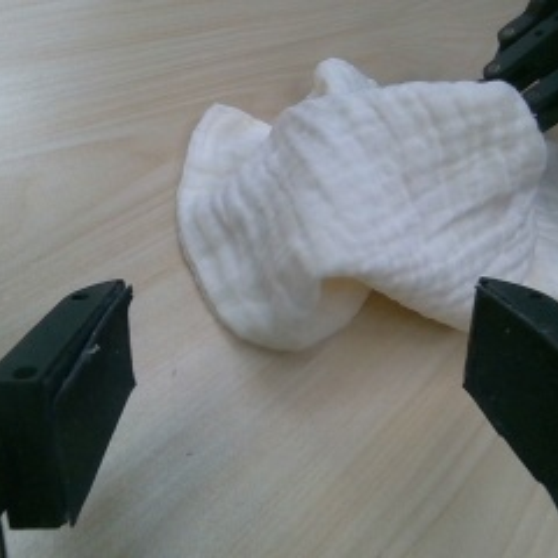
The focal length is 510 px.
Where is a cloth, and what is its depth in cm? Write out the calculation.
Position in the image: (403, 191)
Endpoints: (395, 86), (421, 312)
Size in pixels = sqrt((421 - 395)**2 + (312 - 86)**2) = 227 px
True size ~ 7.4 cm
Depth = focal length * true size / size in pixels = 510 * 7.4 / 227 = 16.6 cm
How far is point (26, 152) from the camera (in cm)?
19.0
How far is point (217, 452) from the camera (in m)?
0.139
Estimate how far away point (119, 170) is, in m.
0.196
